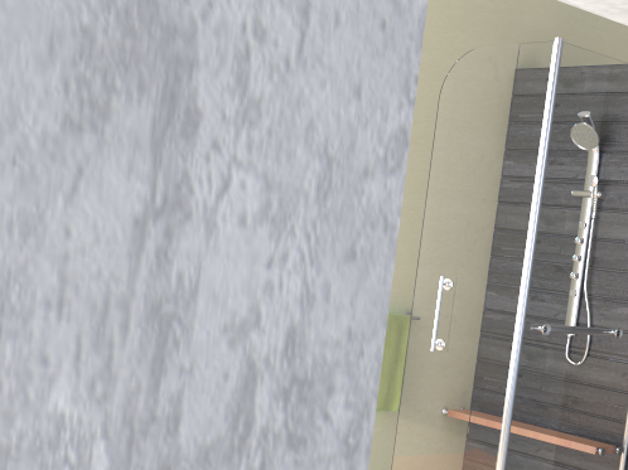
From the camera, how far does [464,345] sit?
14.3 feet

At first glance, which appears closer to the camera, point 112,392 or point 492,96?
point 112,392

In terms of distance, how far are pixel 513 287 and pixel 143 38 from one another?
4079mm

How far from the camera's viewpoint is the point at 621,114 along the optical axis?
4.50 metres

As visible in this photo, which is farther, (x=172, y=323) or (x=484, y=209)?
(x=484, y=209)

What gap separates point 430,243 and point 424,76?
843mm

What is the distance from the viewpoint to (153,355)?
0.24m

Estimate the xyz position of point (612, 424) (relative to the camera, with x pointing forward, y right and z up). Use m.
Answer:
(4.67, 1.22, -0.78)

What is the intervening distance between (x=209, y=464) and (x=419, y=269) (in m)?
4.34

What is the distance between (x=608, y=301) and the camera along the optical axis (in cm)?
456

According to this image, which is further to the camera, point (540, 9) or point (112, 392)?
point (540, 9)

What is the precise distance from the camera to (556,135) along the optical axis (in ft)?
13.9

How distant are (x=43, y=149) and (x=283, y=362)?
0.27 ft

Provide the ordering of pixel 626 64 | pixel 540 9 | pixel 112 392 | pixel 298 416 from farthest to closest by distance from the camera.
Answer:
1. pixel 540 9
2. pixel 626 64
3. pixel 298 416
4. pixel 112 392

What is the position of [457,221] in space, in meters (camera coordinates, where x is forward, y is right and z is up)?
(4.46, 0.56, 0.05)

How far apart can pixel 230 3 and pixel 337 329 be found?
0.08 metres

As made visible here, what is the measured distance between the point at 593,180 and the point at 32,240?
14.3 ft

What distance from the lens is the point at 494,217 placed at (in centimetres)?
433

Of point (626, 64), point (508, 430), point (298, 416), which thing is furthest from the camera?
point (626, 64)

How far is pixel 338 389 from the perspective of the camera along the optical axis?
0.93 feet

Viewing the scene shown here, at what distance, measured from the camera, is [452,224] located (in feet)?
14.7

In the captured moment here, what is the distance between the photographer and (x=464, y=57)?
451 cm

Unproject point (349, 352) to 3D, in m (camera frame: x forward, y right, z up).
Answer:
(0.28, 0.01, -0.03)
